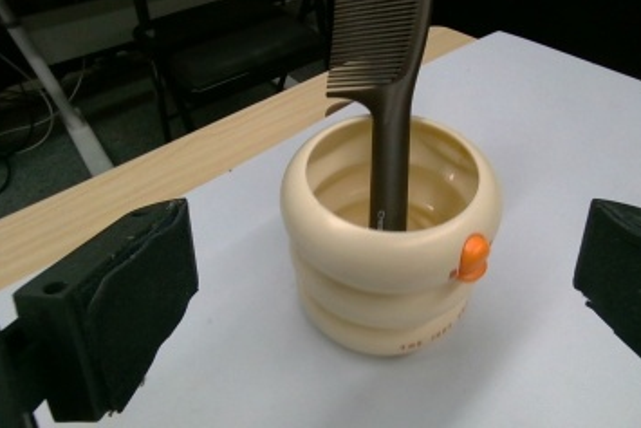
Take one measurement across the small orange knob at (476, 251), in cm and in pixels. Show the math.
Actual span ≈ 2.1 cm
Edges: (465, 282), (483, 235)
Span in pixels = √((483 − 465)² + (282 − 235)²) = 50 px
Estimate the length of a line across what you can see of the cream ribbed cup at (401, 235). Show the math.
Actual span ≈ 8.6 cm
Edges: (289, 235), (493, 235)
Span in pixels = 493 − 289 = 204 px
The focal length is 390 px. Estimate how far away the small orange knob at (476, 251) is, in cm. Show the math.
Depth = focal length × actual span ÷ span in pixels = 390 × 2.1 ÷ 50 = 16.4 cm
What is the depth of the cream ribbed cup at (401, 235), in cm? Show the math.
Depth = focal length × actual span ÷ span in pixels = 390 × 8.6 ÷ 204 = 16.4 cm
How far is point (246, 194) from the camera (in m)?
0.304
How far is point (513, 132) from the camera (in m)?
0.357
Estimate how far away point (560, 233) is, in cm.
27.8
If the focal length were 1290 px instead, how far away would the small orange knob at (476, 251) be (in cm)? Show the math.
Depth = focal length × actual span ÷ span in pixels = 1290 × 2.1 ÷ 50 = 54.2 cm
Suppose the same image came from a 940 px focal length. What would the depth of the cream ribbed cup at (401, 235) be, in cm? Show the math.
Depth = focal length × actual span ÷ span in pixels = 940 × 8.6 ÷ 204 = 39.6 cm
